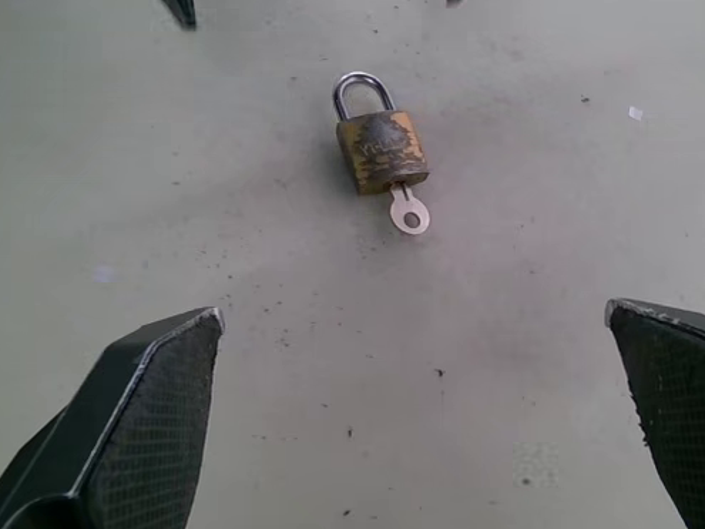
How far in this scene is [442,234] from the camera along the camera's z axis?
0.623 feet

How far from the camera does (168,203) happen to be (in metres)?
0.181

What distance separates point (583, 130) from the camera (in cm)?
21.5

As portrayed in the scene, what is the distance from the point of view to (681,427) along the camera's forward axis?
77 millimetres

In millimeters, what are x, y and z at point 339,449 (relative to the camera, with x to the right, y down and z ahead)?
(-3, 50, 150)

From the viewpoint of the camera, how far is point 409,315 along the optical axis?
6.96 inches

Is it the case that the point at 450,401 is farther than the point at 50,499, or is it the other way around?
the point at 450,401

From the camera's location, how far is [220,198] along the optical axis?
18.4cm

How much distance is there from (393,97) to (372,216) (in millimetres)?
50

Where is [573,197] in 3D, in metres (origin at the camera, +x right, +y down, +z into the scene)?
(0.081, -0.024, 0.202)

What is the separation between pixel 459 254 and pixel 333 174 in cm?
5.1

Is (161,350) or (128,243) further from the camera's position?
(128,243)

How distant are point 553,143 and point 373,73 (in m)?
0.073

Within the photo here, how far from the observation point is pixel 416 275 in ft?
0.599

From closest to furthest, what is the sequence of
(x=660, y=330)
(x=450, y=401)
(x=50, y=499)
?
(x=50, y=499) < (x=660, y=330) < (x=450, y=401)

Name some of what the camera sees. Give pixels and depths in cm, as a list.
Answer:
- key (408,214): 18.2 cm
- padlock (380,151): 17.7 cm

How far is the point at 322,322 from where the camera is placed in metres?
0.173

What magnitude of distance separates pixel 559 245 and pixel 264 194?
0.103 metres
